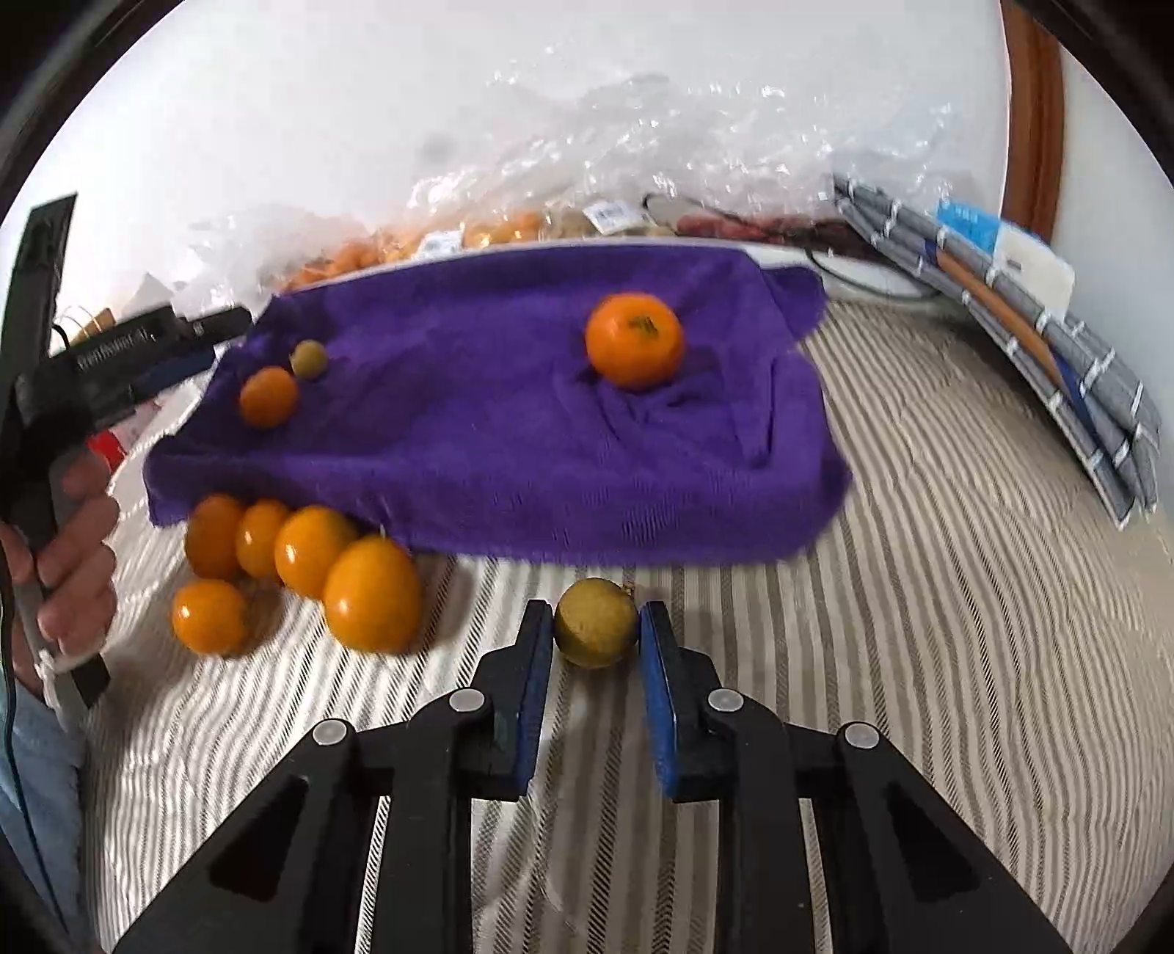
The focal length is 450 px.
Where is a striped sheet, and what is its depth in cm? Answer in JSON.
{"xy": [918, 624], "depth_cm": 12.0}
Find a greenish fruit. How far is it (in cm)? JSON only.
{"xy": [309, 358], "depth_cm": 23.9}
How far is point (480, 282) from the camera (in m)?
0.280
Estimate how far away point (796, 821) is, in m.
0.046
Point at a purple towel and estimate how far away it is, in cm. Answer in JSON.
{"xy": [514, 441], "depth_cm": 18.7}
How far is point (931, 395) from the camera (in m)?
0.197
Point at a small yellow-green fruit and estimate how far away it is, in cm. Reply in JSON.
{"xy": [595, 622], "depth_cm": 11.0}
